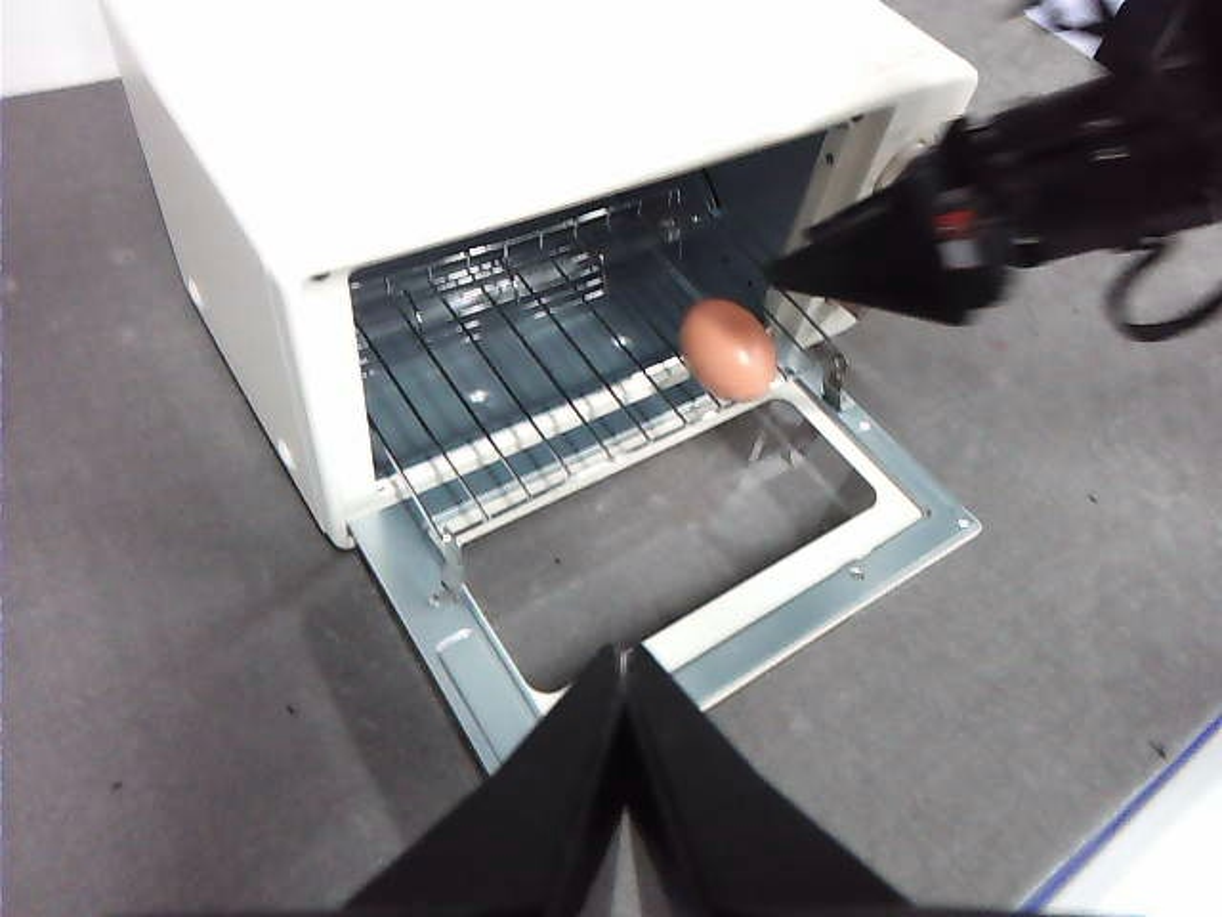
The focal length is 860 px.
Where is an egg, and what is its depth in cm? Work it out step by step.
Location: (728, 348)
Edge pixels: (689, 311), (766, 388)
Span in pixels = sqrt((766 - 689)**2 + (388 - 311)**2) = 109 px
Actual span ~ 5.9 cm
Distance = focal length * actual span / span in pixels = 860 * 5.9 / 109 = 46.6 cm
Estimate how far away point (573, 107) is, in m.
0.355
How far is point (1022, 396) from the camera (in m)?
0.601
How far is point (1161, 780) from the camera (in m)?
0.443
